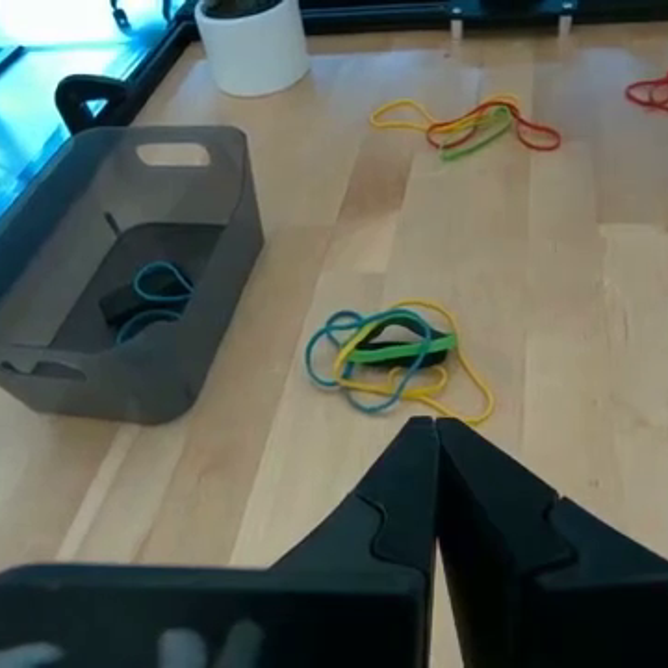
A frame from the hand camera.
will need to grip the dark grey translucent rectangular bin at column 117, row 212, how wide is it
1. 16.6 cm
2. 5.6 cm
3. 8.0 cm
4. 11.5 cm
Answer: 1. 16.6 cm
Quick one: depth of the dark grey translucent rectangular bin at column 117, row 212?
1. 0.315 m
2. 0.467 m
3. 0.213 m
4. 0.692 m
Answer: 2. 0.467 m
